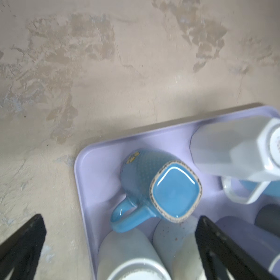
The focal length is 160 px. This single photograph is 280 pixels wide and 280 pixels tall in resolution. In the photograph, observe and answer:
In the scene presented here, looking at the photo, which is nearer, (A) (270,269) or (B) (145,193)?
(B) (145,193)

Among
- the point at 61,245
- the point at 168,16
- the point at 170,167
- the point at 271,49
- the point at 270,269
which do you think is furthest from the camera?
the point at 271,49

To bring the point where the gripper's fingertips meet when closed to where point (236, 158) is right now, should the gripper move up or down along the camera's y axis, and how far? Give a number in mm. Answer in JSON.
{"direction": "up", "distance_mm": 28}

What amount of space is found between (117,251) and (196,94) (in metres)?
0.263

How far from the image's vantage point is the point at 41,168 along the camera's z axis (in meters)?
0.221

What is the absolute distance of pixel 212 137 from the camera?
0.238 meters

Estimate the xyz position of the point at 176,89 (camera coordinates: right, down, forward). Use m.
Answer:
(0.062, -0.086, 0.288)

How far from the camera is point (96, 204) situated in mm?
234

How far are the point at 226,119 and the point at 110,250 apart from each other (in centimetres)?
27.4

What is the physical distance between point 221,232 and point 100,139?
19.9cm

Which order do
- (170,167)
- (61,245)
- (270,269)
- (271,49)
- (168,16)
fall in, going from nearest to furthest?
(170,167), (270,269), (61,245), (168,16), (271,49)

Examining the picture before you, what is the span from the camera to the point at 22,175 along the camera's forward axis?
21.4 cm

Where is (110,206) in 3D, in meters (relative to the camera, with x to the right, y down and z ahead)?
(-0.047, 0.095, 0.240)

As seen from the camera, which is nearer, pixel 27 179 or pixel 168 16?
pixel 27 179

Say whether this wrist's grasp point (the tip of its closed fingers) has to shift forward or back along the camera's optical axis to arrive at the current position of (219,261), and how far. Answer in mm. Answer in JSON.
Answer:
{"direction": "back", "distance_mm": 19}

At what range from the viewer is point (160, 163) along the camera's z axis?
16.5 cm

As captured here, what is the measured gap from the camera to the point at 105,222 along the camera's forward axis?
235mm

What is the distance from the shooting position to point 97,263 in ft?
0.727

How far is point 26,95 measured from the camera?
0.733ft

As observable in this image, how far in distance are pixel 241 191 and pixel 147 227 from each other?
18.0 centimetres

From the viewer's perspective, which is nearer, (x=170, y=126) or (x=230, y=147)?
(x=230, y=147)

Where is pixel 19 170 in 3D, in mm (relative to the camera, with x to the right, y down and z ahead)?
(-178, 42, 214)

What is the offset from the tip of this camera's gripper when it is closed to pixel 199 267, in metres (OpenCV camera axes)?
(0.071, 0.073, 0.077)

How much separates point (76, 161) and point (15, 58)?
0.181 m

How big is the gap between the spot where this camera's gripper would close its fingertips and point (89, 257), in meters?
0.172

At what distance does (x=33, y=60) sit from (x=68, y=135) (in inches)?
5.00

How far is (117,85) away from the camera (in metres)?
0.261
